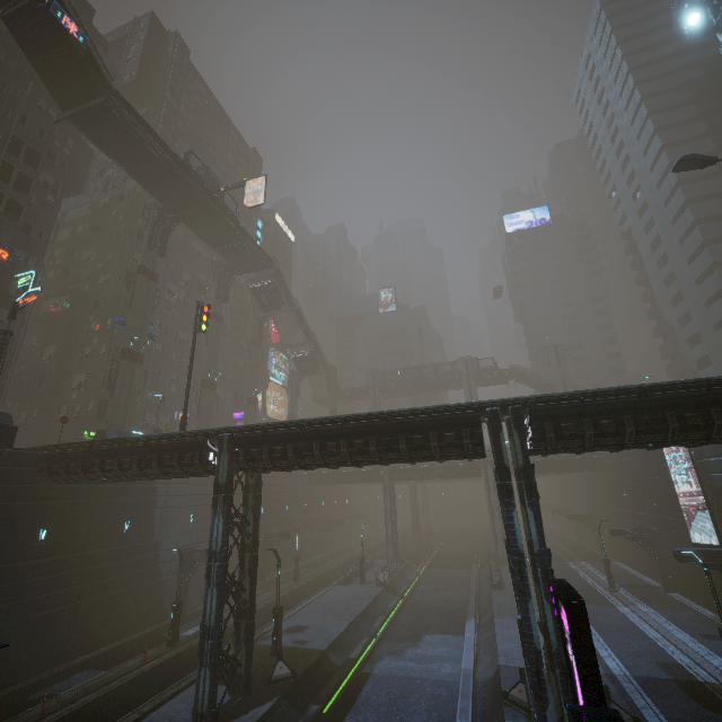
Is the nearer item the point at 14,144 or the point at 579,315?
the point at 14,144

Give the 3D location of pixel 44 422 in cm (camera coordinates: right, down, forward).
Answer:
(-3230, 627, 3684)

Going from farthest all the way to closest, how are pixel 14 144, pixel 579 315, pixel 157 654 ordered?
pixel 579 315
pixel 14 144
pixel 157 654

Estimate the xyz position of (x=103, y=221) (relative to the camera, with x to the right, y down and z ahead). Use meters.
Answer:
(-33.49, -18.10, 46.91)

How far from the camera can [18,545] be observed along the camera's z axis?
66.4 feet

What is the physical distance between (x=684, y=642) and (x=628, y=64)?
6951cm

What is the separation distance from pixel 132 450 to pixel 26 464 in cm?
722

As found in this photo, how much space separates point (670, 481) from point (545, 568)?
2330cm

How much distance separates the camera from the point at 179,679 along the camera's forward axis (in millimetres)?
19000

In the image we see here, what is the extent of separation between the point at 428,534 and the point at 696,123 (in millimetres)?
72320

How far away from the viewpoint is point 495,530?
44031 millimetres

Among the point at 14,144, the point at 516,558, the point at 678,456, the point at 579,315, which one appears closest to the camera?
the point at 516,558

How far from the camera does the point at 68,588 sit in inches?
875

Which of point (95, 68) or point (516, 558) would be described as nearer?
point (516, 558)

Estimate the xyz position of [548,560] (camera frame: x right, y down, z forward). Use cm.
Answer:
(680, 720, 1306)

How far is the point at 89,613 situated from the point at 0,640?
4.84 m

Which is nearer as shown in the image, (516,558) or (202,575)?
(516,558)

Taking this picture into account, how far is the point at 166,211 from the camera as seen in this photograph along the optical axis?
125 ft

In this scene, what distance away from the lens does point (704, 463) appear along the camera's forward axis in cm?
2372

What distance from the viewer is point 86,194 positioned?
48031 mm

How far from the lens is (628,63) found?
52031mm

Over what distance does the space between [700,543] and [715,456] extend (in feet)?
19.6

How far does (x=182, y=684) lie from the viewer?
1853 cm
